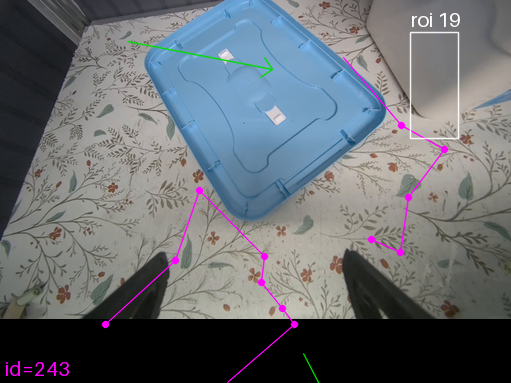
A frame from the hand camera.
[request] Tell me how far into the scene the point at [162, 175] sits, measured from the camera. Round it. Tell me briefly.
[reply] About 26 centimeters from the camera.
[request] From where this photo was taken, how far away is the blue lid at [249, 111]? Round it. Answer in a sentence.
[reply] It's 27 centimeters away.
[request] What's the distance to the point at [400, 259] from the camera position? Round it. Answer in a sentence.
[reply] It's about 19 centimeters away.
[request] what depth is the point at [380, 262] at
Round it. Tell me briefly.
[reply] Roughly 19 centimeters from the viewpoint.
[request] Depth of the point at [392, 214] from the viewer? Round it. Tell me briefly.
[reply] Depth: 21 centimeters.
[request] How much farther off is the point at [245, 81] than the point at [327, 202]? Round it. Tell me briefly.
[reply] Just about 6 centimeters.
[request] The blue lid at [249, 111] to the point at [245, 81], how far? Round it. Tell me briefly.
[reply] 5 centimeters
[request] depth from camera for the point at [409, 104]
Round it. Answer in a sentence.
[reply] The point at [409, 104] sits about 24 centimeters away.
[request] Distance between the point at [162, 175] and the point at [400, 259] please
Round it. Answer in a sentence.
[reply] They're about 30 centimeters apart.
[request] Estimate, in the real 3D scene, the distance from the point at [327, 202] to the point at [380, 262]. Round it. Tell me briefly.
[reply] Best guess: 8 centimeters.
